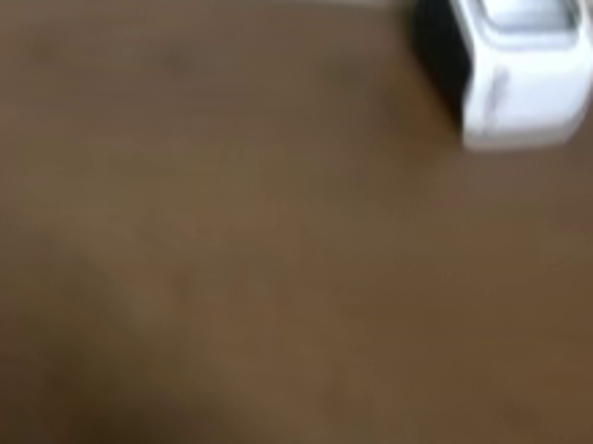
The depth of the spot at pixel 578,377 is 18 in.
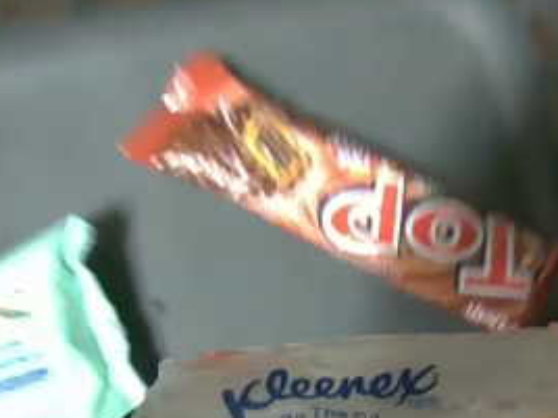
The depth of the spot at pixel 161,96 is 11 in.
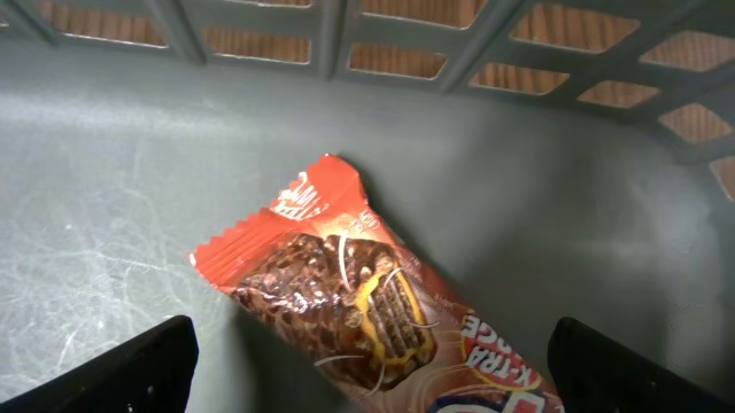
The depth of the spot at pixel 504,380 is 4 in.
